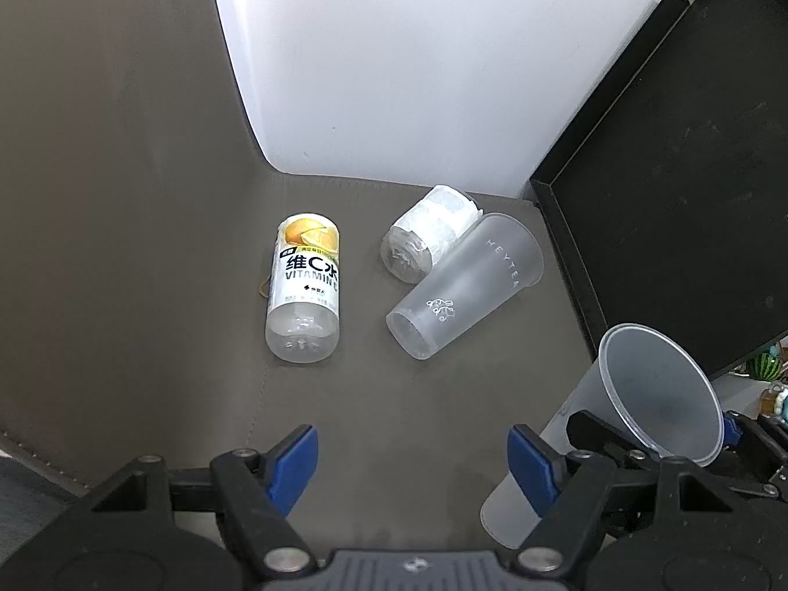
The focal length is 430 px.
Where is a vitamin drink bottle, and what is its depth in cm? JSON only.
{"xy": [306, 288], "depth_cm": 29.8}
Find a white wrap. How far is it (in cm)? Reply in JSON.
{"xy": [428, 231], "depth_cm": 35.4}
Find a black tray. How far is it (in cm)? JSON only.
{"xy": [703, 173], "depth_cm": 30.2}
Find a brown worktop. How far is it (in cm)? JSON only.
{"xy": [395, 407], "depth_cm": 30.6}
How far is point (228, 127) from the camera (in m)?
0.33
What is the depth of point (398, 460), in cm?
28.4
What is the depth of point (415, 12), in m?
0.29
